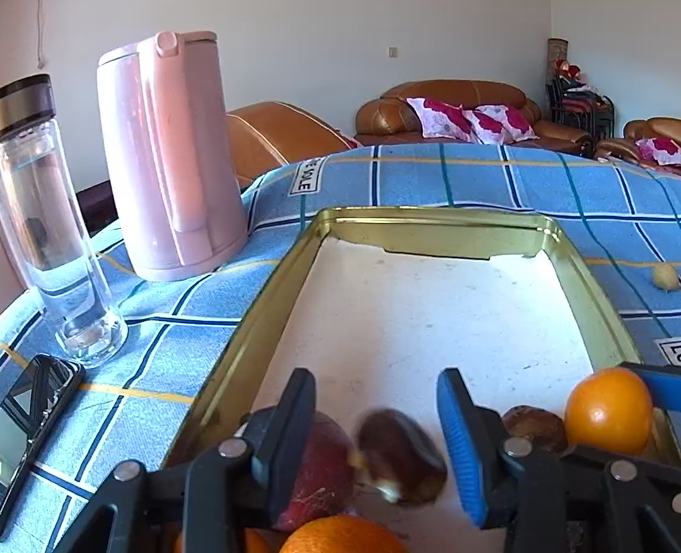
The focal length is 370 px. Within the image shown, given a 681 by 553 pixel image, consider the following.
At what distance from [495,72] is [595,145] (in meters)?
1.275

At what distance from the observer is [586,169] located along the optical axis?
14.10 inches

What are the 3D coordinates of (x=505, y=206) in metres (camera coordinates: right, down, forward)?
(0.173, -0.075, 0.352)

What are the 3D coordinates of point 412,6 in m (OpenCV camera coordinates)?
(0.538, -2.253, 2.382)

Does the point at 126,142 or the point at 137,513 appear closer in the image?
the point at 137,513

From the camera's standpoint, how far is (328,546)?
0.251 feet

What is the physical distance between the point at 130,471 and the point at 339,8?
9.497ft

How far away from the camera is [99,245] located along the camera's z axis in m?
0.368

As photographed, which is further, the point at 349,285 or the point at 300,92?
the point at 300,92

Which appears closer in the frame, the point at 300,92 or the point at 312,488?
the point at 312,488

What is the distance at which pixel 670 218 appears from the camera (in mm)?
311

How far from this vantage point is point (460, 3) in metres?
2.539

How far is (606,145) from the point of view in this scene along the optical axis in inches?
100.39

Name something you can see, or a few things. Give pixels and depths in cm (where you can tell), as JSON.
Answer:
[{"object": "pink kettle", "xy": [171, 160], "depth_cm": 23.6}, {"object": "gold-rimmed tray", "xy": [582, 267], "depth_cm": 20.0}, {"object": "blurred brown fruit", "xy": [401, 466], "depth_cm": 10.2}, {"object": "clear glass bottle", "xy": [46, 225]}, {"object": "black phone", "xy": [16, 440]}, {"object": "red fruit", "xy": [320, 475], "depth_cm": 10.9}]

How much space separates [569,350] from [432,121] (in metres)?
2.380

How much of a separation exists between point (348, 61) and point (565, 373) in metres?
2.769

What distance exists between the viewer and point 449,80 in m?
2.675

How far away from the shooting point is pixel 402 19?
7.875 ft
